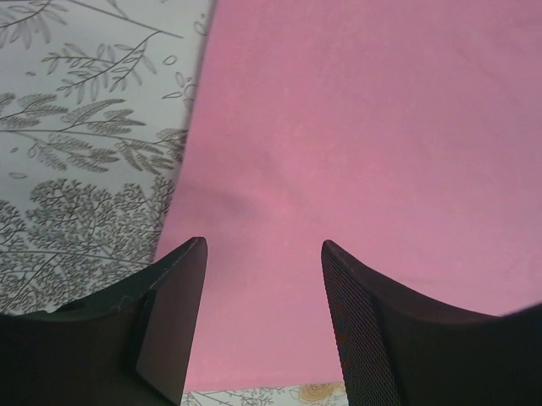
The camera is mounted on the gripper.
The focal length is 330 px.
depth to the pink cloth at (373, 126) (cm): 20.7
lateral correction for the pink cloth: right
